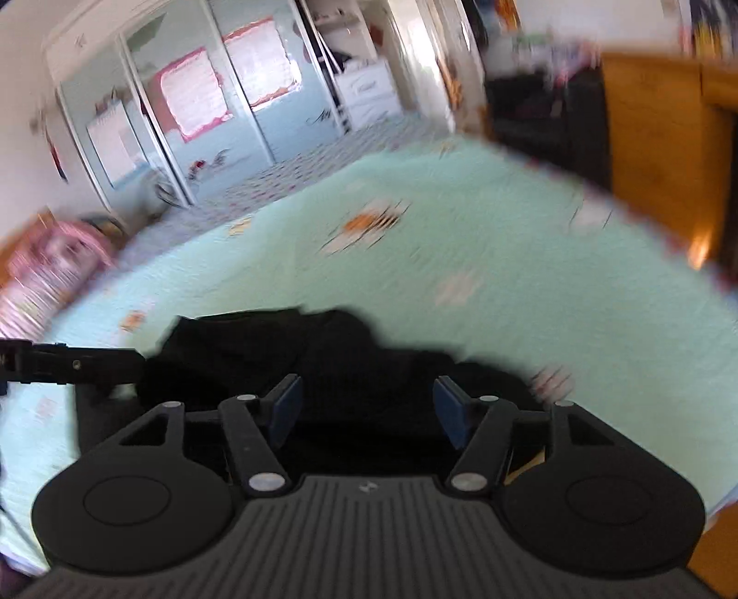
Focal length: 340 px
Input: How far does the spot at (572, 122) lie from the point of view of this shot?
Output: About 89.4 cm.
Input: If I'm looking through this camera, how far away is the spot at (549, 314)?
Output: About 26.8 cm.
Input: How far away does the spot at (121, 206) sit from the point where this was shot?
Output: About 215.5 cm.
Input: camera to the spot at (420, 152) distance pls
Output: About 75.4 cm.
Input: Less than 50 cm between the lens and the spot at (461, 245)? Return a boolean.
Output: True
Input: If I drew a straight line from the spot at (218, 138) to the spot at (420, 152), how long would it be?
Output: About 197.3 cm.
